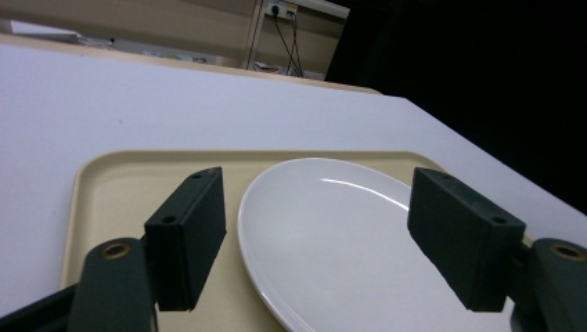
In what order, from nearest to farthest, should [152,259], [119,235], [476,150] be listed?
[152,259] < [119,235] < [476,150]

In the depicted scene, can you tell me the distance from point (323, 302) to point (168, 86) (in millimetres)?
307

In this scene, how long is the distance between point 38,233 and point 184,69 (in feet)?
1.02

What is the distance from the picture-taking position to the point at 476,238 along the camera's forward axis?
0.07 meters

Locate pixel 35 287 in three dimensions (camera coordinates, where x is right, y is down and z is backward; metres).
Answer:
(-0.120, 0.057, -0.139)

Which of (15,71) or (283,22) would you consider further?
(283,22)

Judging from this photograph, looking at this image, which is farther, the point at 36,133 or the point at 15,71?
the point at 15,71

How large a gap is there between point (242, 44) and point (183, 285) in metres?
1.65

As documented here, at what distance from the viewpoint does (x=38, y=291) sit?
5.43 inches

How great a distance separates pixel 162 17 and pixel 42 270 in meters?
1.46

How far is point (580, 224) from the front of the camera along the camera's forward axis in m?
0.39

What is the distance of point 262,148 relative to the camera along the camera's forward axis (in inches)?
12.09

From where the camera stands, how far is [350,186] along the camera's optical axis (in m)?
0.29

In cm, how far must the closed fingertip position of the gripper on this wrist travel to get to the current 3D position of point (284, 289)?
9.2

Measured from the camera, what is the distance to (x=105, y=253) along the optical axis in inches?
2.49

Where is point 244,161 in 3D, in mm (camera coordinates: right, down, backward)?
(-43, -4, -271)

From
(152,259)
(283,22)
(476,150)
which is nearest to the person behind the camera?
(152,259)

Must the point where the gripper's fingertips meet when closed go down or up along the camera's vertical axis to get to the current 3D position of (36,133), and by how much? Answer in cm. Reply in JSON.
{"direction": "up", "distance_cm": 3.1}

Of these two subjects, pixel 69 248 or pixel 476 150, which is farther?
pixel 476 150

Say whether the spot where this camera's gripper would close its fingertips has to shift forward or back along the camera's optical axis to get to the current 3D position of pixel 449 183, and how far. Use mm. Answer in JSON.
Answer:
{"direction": "back", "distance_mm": 24}

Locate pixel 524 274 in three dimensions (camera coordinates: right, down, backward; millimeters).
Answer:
(49, 23, -63)

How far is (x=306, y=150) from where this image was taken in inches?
12.10

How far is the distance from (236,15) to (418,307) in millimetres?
1558

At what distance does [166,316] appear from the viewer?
0.14 meters

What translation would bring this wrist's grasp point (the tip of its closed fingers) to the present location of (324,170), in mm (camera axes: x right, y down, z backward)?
(21, -2, -180)

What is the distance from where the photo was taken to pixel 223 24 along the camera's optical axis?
4.791 ft

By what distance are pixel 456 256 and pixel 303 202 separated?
176 millimetres
